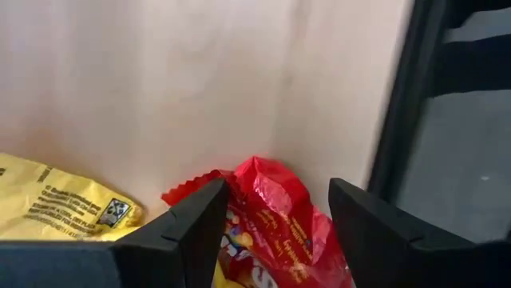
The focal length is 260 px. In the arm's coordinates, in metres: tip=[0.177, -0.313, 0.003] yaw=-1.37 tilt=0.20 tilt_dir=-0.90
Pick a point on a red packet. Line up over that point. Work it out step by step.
Red packet: pixel (275, 216)
Where the gripper would land: (281, 191)
Offset right in the picture ≈ -0.004 m
Offset up in the picture ≈ -0.006 m
Picture right, in the arm's axes = (cos(yaw), sin(yaw)) = (cos(-1.37), sin(-1.37)) = (0.199, -0.980)
Picture up, in the arm's axes = (-sin(yaw), cos(yaw)) = (0.980, 0.199)
Move = offset right × picture right + offset up × picture up = -0.004 × (0.199, -0.980) + (-0.006) × (0.980, 0.199) = (-0.007, 0.003) m
Target = tip + move = (0.177, -0.313) + (-0.007, 0.003) = (0.170, -0.310) m
Distance to move = √((-0.007)² + 0.003²) = 0.008 m
Lined up to begin with (within 0.02 m)? 0.008 < 0.02, so yes
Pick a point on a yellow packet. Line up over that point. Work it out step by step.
Yellow packet: pixel (55, 209)
Where the gripper would land: (281, 191)
Offset right in the picture ≈ -0.089 m
Offset up in the picture ≈ -0.002 m
Picture right, in the arm's axes = (cos(yaw), sin(yaw)) = (cos(-1.37), sin(-1.37)) = (0.199, -0.980)
Picture up, in the arm's axes = (-sin(yaw), cos(yaw)) = (0.980, 0.199)
Move = offset right × picture right + offset up × picture up = -0.089 × (0.199, -0.980) + (-0.002) × (0.980, 0.199) = (-0.020, 0.087) m
Target = tip + move = (0.177, -0.313) + (-0.020, 0.087) = (0.157, -0.226) m
Distance to move = √((-0.020)² + 0.087²) = 0.089 m
Lined up to begin with (within 0.02 m)? 0.089 ≥ 0.02, so no
